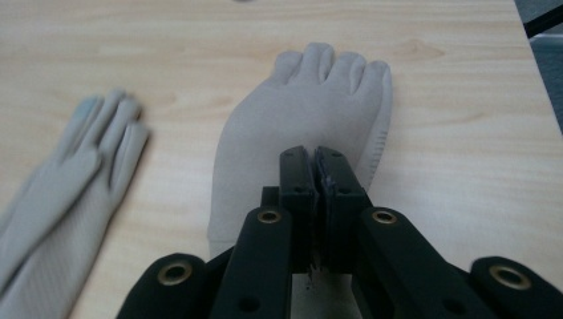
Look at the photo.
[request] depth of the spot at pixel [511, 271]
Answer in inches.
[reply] 2
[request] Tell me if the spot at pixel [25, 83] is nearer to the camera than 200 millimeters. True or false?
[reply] False
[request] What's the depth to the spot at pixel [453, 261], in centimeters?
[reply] 15
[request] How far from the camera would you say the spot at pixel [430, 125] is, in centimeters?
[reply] 20
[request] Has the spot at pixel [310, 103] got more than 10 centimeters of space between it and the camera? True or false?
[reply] True
